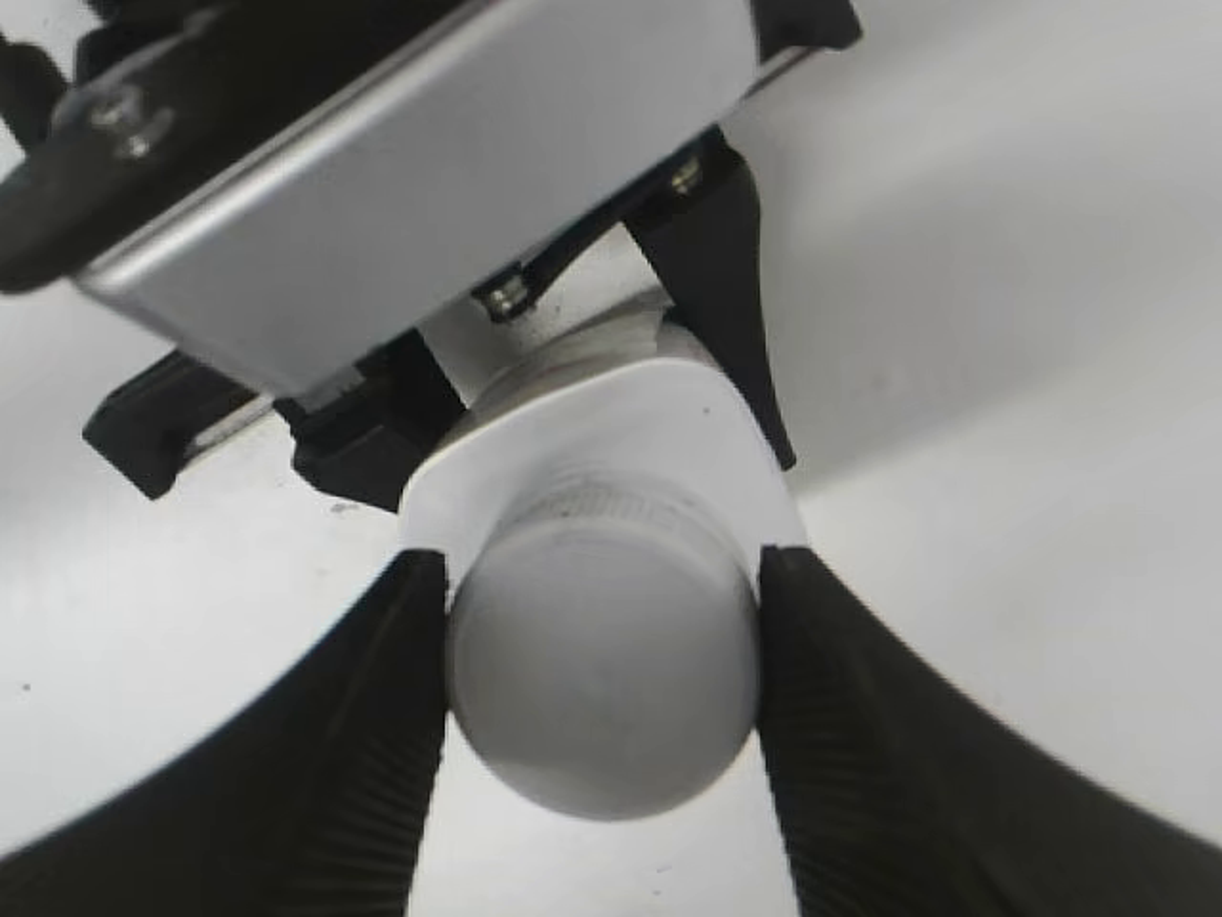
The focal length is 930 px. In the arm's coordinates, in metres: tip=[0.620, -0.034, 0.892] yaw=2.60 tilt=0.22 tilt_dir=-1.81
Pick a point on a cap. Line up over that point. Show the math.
Cap: pixel (600, 669)
Spot straight below the gripper: (606, 620)
Offset right in the picture: about 0.001 m
Offset up in the picture: about -0.001 m
Picture right, in the arm's axes = (cos(yaw), sin(yaw)) = (cos(2.60), sin(2.60)) = (-0.857, 0.516)
Picture up, in the arm's axes = (-sin(yaw), cos(yaw)) = (-0.516, -0.857)
Move = offset right * picture right + offset up * picture up = 0.001 * (-0.857, 0.516) + (-0.001) * (-0.516, -0.857) = (0.000, 0.001) m
New position = tip + move = (0.620, -0.034) + (0.000, 0.001) = (0.620, -0.033) m
Length of the move = sqrt(0.000^2 + 0.001^2) = 0.001 m
Already lined up (within 0.02 m)? 0.001 < 0.02, so yes
